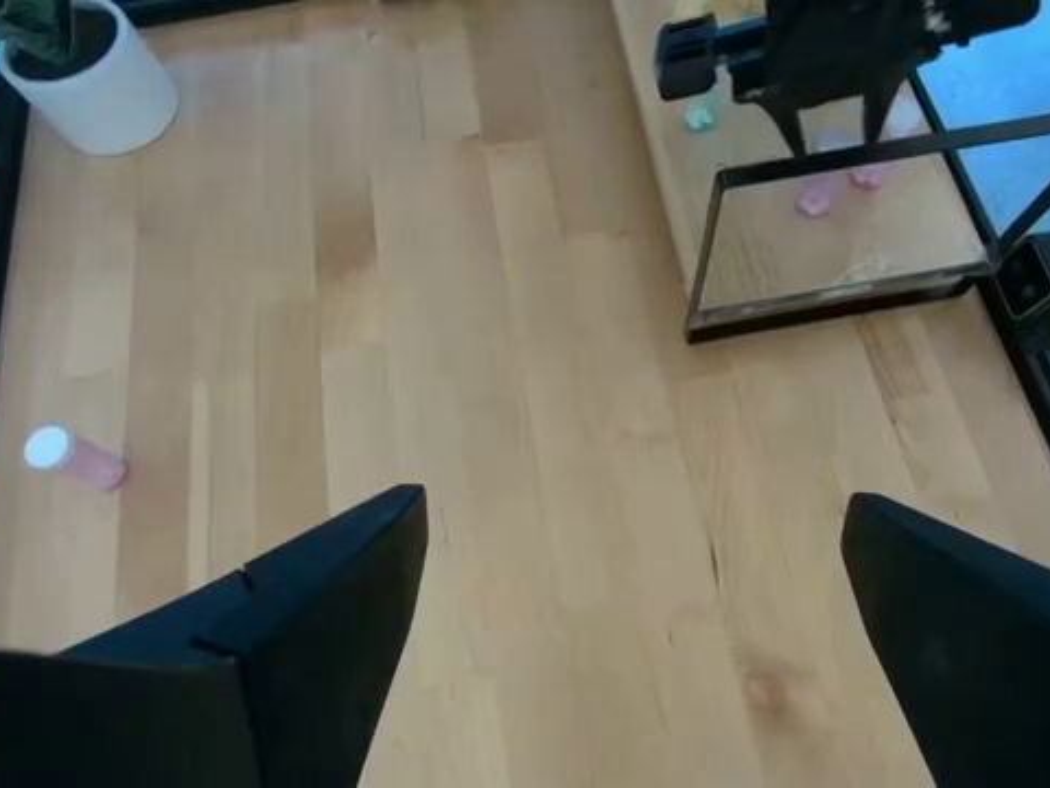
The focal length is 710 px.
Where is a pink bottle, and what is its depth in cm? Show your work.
Position in the image: (57, 452)
Opposite edges: (26, 441), (126, 472)
Size in the image = sqrt((126 - 26)**2 + (472 - 441)**2) = 105 px
True size ~ 6.2 cm
Depth = focal length * true size / size in the image = 710 * 6.2 / 105 = 41.9 cm
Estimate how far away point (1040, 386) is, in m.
0.468
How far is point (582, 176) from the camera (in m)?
0.557
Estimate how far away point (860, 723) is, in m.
0.405
